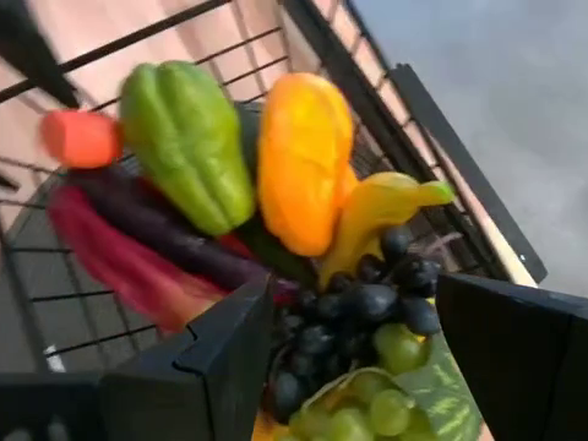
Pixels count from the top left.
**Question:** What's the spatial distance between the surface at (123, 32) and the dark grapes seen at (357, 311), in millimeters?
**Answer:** 328mm or so.

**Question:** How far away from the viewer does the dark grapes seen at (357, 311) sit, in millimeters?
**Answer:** Somewhere near 204mm.

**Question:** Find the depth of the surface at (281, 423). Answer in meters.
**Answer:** It's 0.215m away.

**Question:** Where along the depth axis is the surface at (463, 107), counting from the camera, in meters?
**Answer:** Estimated at 1.223m.

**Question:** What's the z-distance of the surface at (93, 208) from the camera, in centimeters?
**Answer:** Its depth is about 23.6cm.

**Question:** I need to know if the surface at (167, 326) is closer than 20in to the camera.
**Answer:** yep

